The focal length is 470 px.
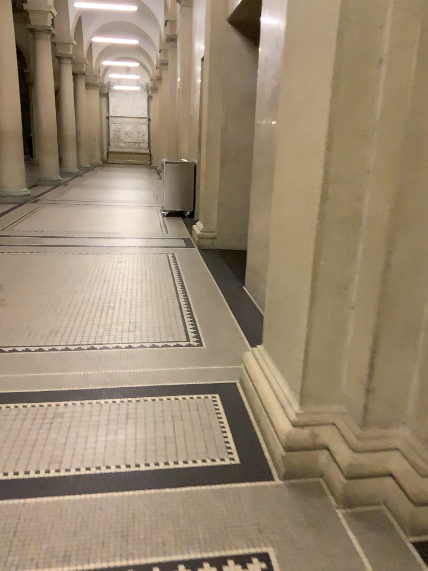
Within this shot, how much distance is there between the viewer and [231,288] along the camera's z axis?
174 inches

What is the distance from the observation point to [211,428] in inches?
88.0

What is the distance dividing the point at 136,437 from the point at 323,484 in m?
0.84

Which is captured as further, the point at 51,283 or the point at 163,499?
the point at 51,283

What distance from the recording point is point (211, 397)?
2520 millimetres

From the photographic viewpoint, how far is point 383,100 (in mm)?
1593

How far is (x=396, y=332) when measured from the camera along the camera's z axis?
1677 mm

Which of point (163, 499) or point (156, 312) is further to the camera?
point (156, 312)

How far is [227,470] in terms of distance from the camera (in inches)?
76.4

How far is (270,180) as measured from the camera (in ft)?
13.0

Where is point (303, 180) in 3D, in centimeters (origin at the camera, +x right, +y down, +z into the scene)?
(39, -42, 201)

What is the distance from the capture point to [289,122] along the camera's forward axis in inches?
81.1

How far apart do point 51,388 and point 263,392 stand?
1143mm

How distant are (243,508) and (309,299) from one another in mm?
823

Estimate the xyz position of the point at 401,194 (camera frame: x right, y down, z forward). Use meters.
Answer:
(0.62, -0.28, 1.54)

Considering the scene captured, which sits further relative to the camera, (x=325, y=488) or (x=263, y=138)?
(x=263, y=138)

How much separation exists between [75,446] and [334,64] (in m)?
1.83

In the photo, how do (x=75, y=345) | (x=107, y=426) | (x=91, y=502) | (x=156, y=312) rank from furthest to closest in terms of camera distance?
(x=156, y=312), (x=75, y=345), (x=107, y=426), (x=91, y=502)

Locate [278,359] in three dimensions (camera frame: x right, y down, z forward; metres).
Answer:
(0.31, 0.37, 2.20)

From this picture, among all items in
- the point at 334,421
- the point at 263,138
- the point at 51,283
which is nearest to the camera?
the point at 334,421

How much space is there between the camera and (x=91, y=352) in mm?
2996

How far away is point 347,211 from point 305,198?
1.06 ft

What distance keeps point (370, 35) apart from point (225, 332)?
2217 mm
